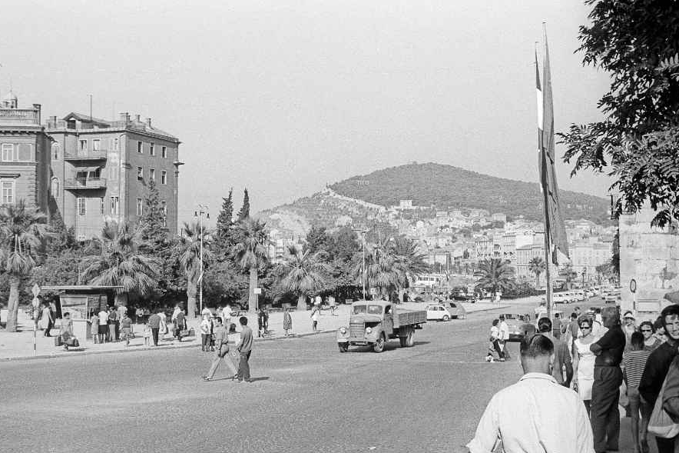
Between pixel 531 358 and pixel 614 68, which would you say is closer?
pixel 531 358

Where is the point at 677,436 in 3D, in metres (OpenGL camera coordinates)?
(2.48, -1.54, -6.36)

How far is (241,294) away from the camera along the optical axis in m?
73.0

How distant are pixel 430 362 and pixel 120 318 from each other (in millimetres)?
17005

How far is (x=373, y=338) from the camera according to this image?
107 feet

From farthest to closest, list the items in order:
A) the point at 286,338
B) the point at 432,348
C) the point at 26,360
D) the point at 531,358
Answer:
the point at 286,338
the point at 432,348
the point at 26,360
the point at 531,358

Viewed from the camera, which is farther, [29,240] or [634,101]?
[29,240]

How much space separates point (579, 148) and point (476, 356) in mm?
23401

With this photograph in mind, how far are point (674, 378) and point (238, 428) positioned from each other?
8.13 m

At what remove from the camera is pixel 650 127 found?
7.45 metres

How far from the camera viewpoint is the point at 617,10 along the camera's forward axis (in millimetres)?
7427

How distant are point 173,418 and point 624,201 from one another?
8.99 meters

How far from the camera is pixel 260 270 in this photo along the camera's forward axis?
240ft

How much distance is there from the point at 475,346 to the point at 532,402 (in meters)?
32.2

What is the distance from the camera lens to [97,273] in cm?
5510

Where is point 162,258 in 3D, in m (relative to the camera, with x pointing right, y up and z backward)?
(-12.83, -2.28, -63.39)

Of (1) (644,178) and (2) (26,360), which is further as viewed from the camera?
(2) (26,360)

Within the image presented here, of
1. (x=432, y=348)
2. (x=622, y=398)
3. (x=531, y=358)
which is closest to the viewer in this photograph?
(x=531, y=358)

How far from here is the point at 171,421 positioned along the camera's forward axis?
13880 mm

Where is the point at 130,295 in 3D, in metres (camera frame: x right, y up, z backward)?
(-14.12, -4.68, -59.24)

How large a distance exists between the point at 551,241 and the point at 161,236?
5558 centimetres

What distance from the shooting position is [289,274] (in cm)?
7662

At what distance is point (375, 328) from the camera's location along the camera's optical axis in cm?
3288
